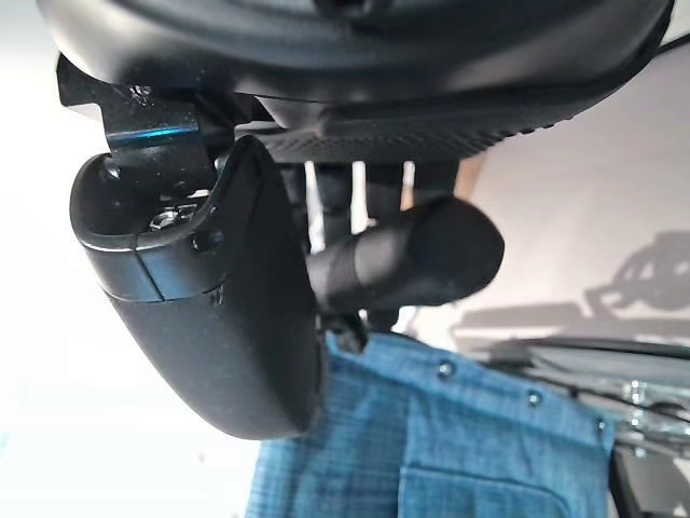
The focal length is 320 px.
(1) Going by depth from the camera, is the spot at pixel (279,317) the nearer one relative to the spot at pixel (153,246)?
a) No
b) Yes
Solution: a)
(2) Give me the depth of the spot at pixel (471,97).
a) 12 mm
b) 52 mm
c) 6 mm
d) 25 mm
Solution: b)
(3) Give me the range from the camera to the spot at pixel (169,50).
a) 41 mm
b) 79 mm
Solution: a)
